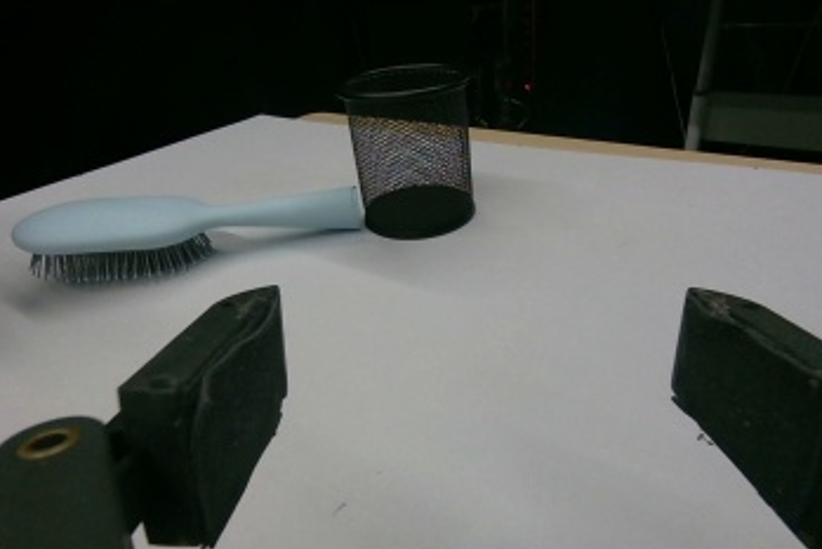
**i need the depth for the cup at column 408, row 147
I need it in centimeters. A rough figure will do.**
32 cm

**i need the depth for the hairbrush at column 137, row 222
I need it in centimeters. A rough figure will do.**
32 cm

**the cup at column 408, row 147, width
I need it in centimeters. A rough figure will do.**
8 cm

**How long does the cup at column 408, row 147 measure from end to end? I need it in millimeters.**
125 mm

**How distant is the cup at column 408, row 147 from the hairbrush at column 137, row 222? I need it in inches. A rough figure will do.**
7 in

